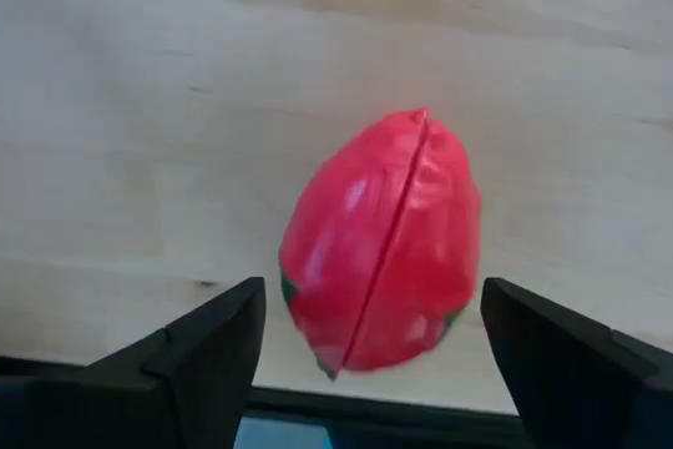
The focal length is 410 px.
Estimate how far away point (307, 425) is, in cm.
19.0
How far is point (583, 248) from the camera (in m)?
0.129
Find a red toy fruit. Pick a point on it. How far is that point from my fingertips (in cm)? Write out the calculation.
Where the fingertips would meet: pixel (383, 298), depth ≈ 11.0 cm
Red toy fruit: pixel (379, 237), depth ≈ 8.2 cm
Forward = object depth - fingertip depth = 8.2 - 11.0 = -2.8 cm
Right of the fingertips ≈ -0.3 cm
Down from the fingertips ≈ -1.7 cm
Straight-line distance = √(forward² + right² + down²) = √((-2.8)² + (-0.3)² + (-1.7)²) = 3.3 cm
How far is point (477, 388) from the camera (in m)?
0.168
